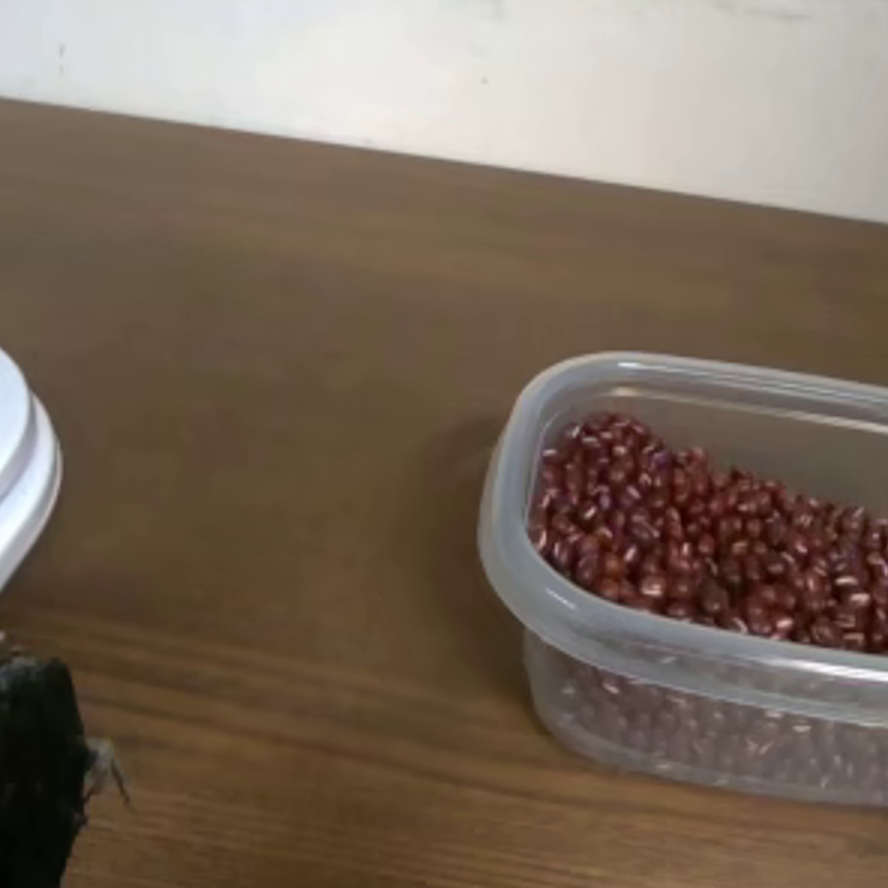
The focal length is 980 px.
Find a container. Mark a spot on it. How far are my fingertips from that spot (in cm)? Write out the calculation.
Where the fingertips would meet: at (559, 718), depth: about 9.5 cm
Container: at (685, 703), depth: about 23.2 cm
Forward = object depth - fingertip depth = 23.2 - 9.5 = 13.7 cm
Right of the fingertips: about 3.0 cm
Down from the fingertips: about 4.7 cm
Straight-line distance = sqrt(forward^2 + right^2 + down^2) = sqrt(13.7^2 + 3.0^2 + 4.7^2) = 14.8 cm
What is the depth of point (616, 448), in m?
0.29
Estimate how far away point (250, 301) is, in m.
0.44
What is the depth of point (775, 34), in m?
0.56
